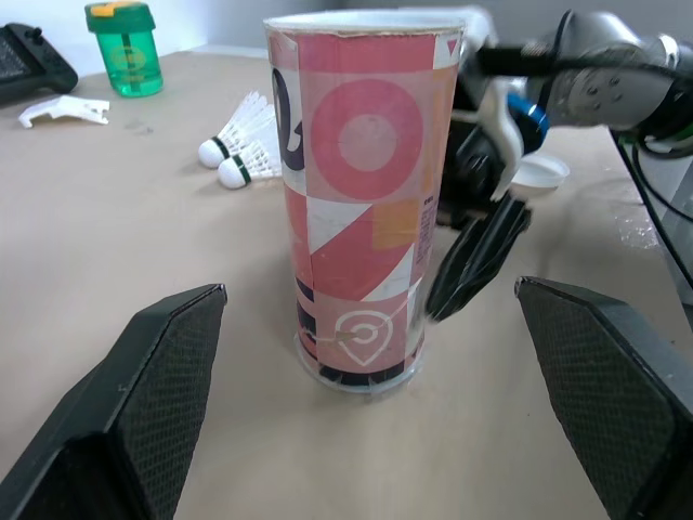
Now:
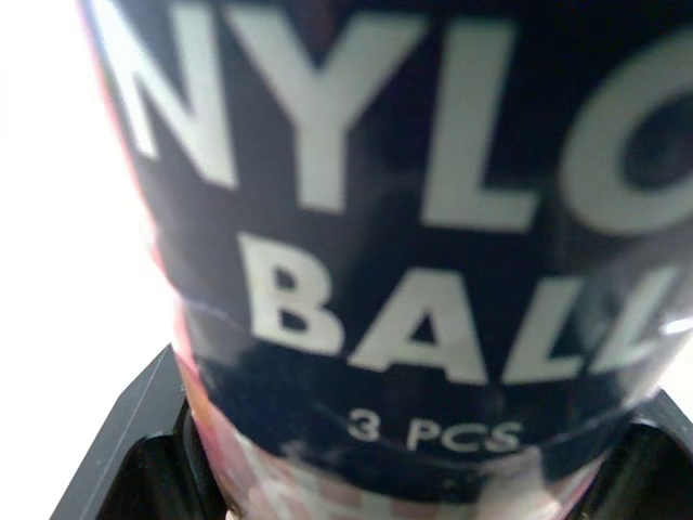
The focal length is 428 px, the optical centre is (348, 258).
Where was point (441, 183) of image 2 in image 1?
out of view
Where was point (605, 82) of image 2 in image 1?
out of view
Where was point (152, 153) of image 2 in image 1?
out of view
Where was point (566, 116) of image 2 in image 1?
out of view
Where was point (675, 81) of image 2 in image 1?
out of view
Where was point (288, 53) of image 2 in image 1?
out of view
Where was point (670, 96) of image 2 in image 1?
out of view
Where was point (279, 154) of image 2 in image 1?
out of view
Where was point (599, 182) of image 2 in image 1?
out of view
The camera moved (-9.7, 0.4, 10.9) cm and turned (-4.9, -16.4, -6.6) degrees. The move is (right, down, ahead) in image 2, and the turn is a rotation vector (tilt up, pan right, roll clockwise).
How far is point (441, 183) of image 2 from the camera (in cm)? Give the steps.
Match in image 1: out of view, so can't triangulate
Depth ≈ 3.6 cm
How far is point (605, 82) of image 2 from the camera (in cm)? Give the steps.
Match in image 1: out of view, so can't triangulate
Depth ≈ 3.1 cm
